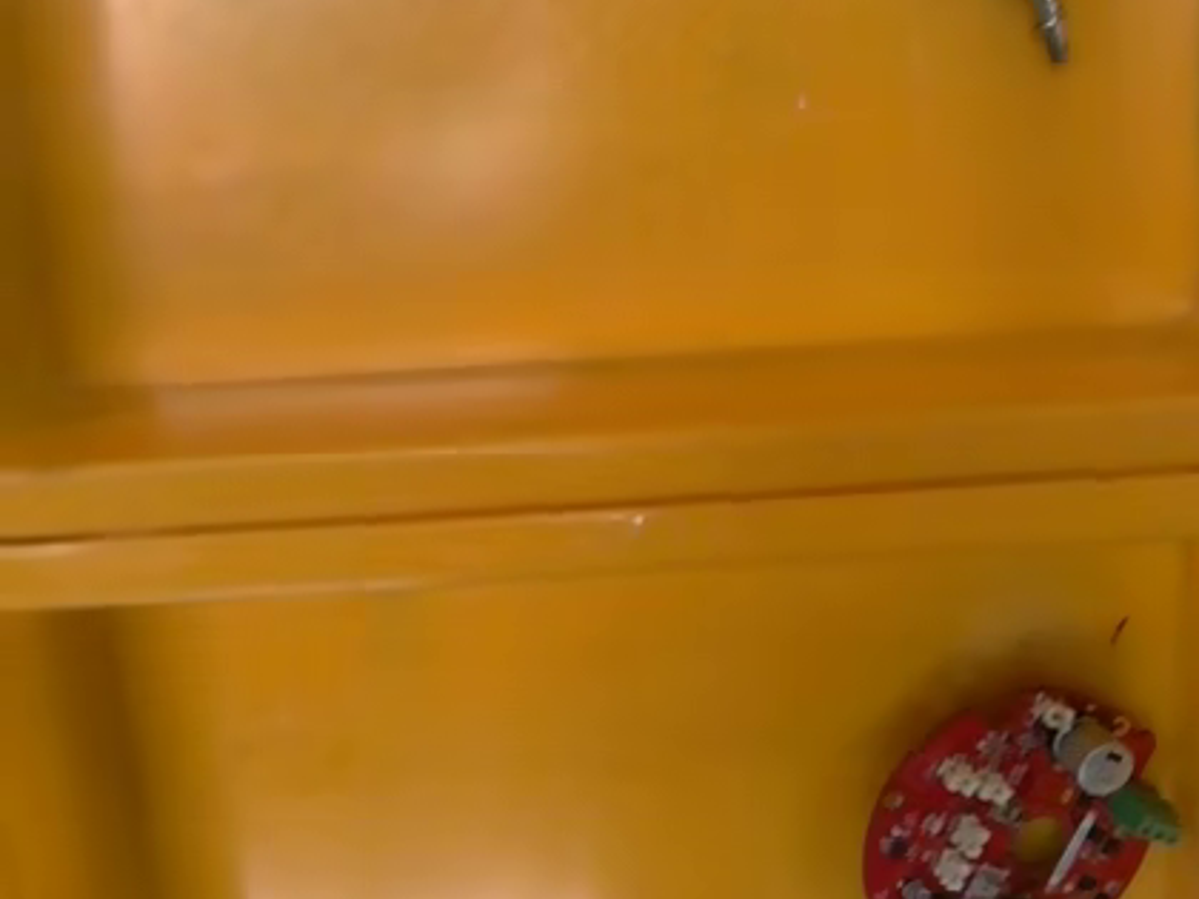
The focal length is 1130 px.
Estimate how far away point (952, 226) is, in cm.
29.2
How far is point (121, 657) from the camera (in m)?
0.308
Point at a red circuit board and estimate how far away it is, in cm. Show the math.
Location: (1017, 814)
Opposite edges: (869, 819), (1177, 819)
Size in pixels = 1177 - 869 = 308 px
Physical size ≈ 8.8 cm
Distance from the camera = focal length · physical size / size in pixels = 1130 · 8.8 / 308 = 32.3 cm
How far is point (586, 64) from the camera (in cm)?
27.9
